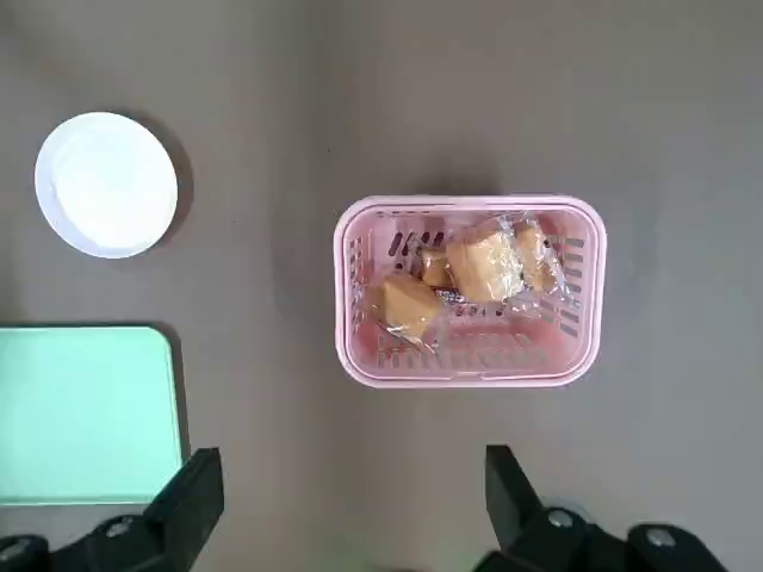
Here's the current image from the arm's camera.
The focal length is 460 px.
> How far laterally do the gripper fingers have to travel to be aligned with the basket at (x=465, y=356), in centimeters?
right: 10.6
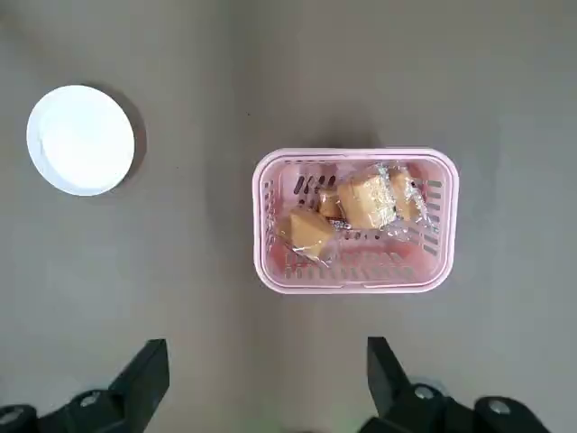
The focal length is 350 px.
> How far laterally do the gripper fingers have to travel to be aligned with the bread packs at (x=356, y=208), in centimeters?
right: 10.7
